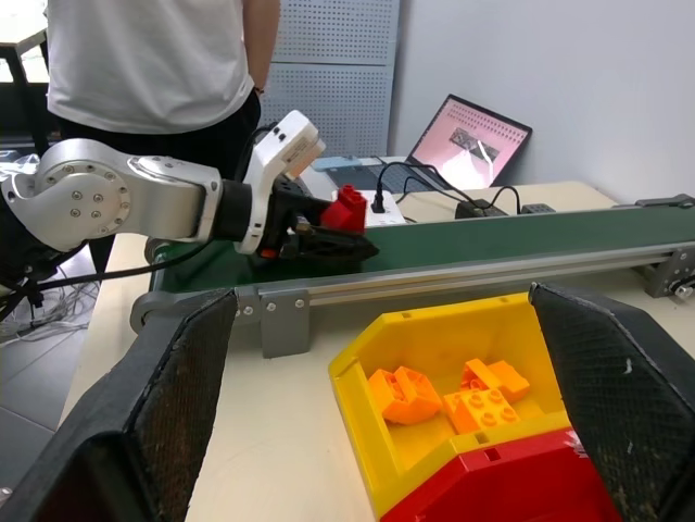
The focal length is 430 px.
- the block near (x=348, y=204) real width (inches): 1.3
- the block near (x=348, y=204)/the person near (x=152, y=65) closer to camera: block
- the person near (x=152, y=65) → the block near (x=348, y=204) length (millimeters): 643
